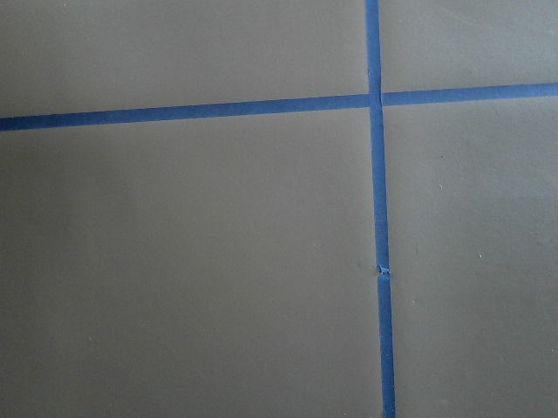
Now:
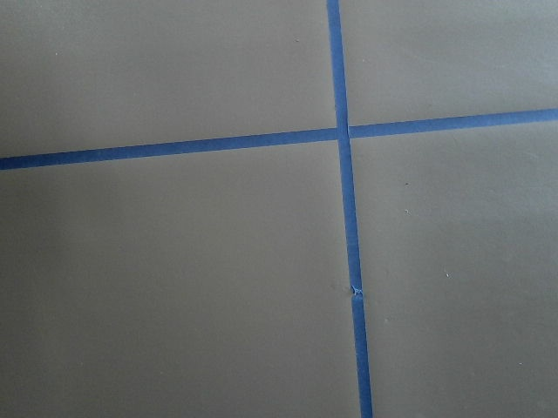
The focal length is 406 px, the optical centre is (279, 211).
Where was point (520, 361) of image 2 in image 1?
[551, 348]
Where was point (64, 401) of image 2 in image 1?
[71, 379]
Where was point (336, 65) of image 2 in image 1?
[371, 25]
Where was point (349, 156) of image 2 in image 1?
[380, 125]
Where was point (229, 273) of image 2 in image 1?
[248, 247]
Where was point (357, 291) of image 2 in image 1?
[383, 270]
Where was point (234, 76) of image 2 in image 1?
[259, 34]
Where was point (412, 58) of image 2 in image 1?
[454, 20]
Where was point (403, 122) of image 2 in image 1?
[440, 90]
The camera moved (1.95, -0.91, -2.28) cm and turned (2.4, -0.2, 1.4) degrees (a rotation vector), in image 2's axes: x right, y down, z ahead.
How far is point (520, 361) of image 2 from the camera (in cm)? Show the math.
In image 1: (551, 348)
Lens distortion: small
Without the rotation = (551, 348) rotated by (-2.4, 0.2, -1.4) degrees = (561, 361)
Shift in x = 561 - 520 = 41 px
Pixels from centre = 561 - 279 = 282 px
Depth = (focal length * move right - pixels from centre * move ahead) / shift = (406 * 1.95 - 282 * (-2.28)) / 41 = (791.7 - (-642.96)) / 41 = 1434.66 / 41 = 35.0 cm
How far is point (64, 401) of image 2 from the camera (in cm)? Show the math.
In image 1: (71, 379)
Lens distortion: small
Without the rotation = (71, 379) rotated by (-2.4, 0.2, -1.4) degrees = (73, 404)
Shift in x = 73 - 64 = 9 px, too small to triangulate
Estimated depth ~ 34.5 cm
